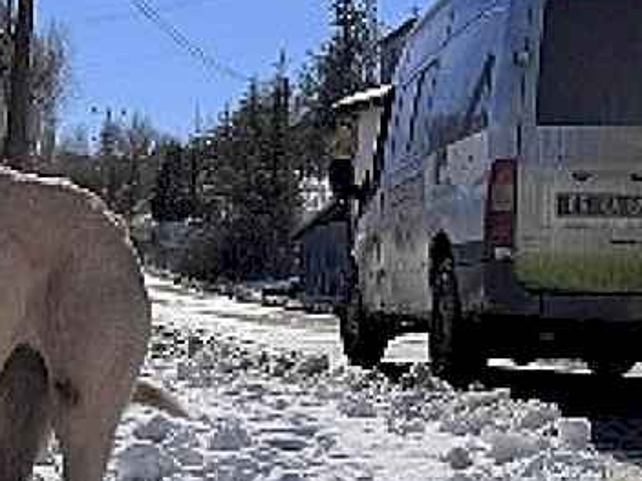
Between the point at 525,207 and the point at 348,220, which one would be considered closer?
the point at 525,207

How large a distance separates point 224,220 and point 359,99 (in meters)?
46.4

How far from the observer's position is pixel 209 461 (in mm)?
7984

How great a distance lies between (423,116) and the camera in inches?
618

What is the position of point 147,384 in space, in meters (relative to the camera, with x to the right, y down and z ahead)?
(-0.51, 0.42, 5.36)

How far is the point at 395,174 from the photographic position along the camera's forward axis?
16.8 meters

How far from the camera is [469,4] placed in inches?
568

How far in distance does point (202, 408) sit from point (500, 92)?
3400 millimetres

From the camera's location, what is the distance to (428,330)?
14790 mm

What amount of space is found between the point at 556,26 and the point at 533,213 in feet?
4.04

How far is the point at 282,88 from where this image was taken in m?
79.2

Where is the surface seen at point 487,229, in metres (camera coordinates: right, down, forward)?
(1.09, -0.07, 12.39)

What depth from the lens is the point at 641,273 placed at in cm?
1239

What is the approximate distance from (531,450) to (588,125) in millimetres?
4263

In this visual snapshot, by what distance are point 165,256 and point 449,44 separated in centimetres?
6431

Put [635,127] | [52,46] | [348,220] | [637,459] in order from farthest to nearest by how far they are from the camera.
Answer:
1. [52,46]
2. [348,220]
3. [635,127]
4. [637,459]

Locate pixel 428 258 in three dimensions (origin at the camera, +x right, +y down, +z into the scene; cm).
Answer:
(83, 14, 1462)

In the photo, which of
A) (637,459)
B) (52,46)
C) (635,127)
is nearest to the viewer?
(637,459)

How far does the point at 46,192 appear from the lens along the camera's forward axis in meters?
4.77

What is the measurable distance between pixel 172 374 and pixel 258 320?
1720 centimetres

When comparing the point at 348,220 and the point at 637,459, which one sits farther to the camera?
the point at 348,220

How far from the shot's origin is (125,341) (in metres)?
4.74

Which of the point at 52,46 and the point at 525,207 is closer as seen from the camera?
the point at 525,207
